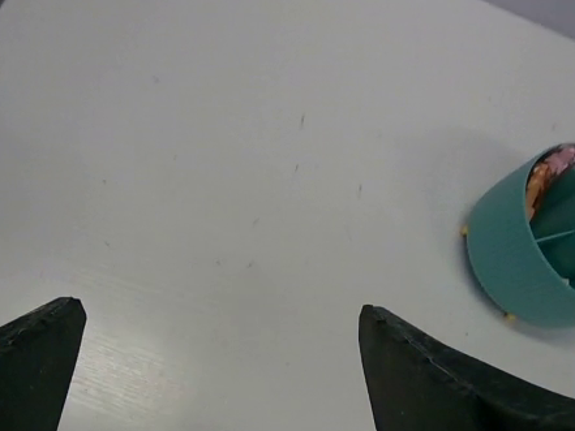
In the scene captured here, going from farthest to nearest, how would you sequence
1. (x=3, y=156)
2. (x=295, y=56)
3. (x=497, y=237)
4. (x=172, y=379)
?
(x=295, y=56), (x=497, y=237), (x=3, y=156), (x=172, y=379)

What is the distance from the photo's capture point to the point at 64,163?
16.31 inches

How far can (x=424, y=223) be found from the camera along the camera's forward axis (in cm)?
49.8

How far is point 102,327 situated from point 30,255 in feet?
0.261

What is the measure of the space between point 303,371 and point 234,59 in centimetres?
30.3

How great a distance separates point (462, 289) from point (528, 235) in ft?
0.310

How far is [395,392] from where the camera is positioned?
0.116 m

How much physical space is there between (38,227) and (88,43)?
0.608 feet

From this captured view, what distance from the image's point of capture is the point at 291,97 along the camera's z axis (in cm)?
51.1

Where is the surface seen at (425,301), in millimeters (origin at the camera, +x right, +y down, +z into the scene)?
(122, 77, 465)

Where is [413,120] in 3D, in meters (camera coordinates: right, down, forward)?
(0.128, -0.096, 0.546)

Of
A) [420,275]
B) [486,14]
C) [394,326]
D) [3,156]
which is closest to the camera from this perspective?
[394,326]

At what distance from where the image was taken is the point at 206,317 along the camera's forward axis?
0.400 metres

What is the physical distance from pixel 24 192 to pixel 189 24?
23.4cm

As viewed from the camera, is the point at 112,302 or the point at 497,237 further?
the point at 497,237

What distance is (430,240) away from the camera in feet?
1.617

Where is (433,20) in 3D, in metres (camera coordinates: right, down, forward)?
(0.164, -0.220, 0.614)

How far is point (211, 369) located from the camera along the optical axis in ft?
1.262

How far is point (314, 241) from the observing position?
1.495 feet

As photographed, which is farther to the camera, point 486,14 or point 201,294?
point 486,14

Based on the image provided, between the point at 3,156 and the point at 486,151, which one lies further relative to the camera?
the point at 486,151

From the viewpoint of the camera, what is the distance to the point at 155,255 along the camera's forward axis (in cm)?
40.7

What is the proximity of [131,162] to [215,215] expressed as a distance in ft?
0.282
